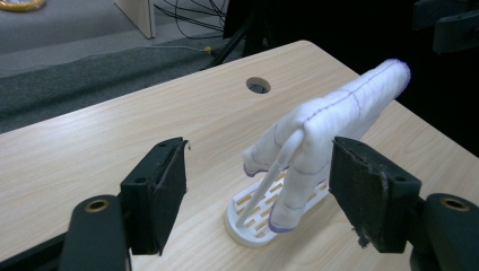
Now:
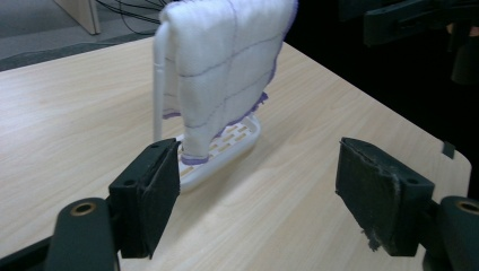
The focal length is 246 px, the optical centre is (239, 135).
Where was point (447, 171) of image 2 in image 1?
out of view
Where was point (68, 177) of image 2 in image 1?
hidden
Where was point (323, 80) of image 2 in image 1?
[395, 117]
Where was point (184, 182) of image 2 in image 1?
[262, 240]
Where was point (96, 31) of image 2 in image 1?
[152, 35]
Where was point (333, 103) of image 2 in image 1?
[407, 145]
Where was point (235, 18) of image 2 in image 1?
[359, 115]
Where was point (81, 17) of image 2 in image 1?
[140, 22]
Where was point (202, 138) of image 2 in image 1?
[299, 216]
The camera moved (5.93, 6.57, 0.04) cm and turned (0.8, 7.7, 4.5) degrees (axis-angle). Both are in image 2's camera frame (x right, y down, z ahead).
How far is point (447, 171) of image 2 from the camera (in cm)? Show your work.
Same point in image 1: out of view, so can't triangulate
Depth by eye ≈ 42.4 cm
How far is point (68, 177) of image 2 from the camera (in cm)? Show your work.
Same point in image 1: hidden, so can't triangulate
Depth by eye ≈ 26.1 cm
